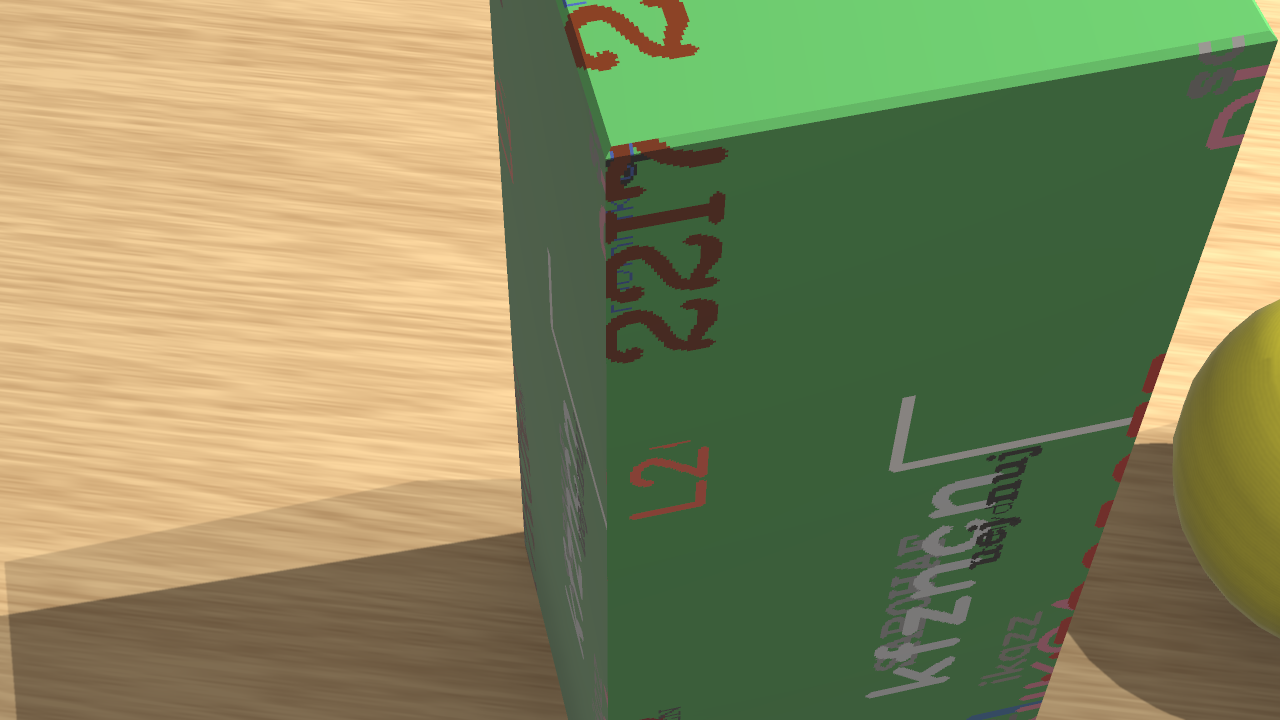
The spot at (980, 699) is at a depth of 33 cm.
Of the spot at (946, 484) and the spot at (1205, 706), the more distant from the viewpoint is the spot at (1205, 706).
Of the spot at (955, 588) and the spot at (533, 472), the more distant from the viewpoint is the spot at (533, 472).
Out of the spot at (416, 717) and the spot at (669, 529), closest to the camera is the spot at (669, 529).
